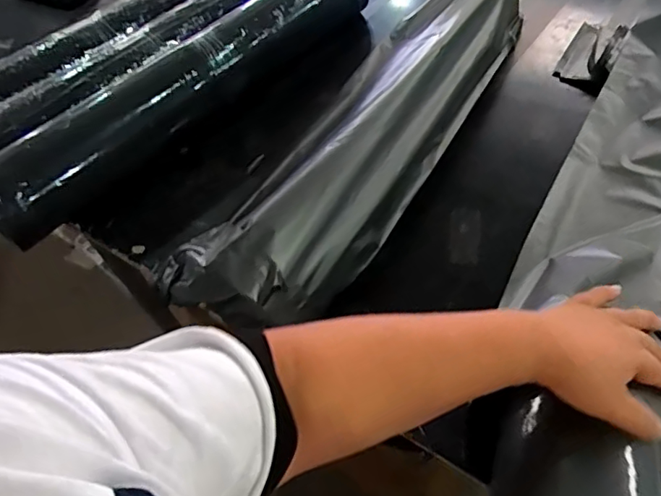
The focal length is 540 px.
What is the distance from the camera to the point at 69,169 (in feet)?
2.62

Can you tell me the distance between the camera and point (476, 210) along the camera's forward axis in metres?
0.78

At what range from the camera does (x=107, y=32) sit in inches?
37.84

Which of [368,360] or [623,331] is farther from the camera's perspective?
[623,331]

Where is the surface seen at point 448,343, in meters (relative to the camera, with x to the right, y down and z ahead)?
(0.087, 0.069, 0.390)

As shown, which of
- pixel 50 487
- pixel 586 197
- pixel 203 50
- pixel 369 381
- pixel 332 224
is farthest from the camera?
pixel 203 50

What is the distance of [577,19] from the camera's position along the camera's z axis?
1.03m

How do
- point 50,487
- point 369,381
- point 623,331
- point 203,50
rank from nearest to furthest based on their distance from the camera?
point 50,487, point 369,381, point 623,331, point 203,50

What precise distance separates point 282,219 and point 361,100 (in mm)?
249

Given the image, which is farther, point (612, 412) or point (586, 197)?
point (586, 197)

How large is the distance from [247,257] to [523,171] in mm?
454

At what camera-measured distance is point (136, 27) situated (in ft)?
3.20

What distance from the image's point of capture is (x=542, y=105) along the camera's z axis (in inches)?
35.76

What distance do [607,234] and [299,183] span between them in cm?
41.5

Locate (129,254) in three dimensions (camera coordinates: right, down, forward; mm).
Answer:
(-282, 7, 788)

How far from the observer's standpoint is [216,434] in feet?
0.94

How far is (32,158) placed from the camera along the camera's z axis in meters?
0.78

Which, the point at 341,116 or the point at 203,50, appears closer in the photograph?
the point at 341,116

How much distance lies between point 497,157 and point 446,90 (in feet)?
0.47

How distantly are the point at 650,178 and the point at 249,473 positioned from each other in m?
0.72

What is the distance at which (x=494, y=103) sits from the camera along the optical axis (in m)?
0.95

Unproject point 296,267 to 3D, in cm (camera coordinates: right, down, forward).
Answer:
(-3.6, 2.1, 61.3)

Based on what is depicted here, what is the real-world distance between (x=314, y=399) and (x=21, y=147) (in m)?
0.61
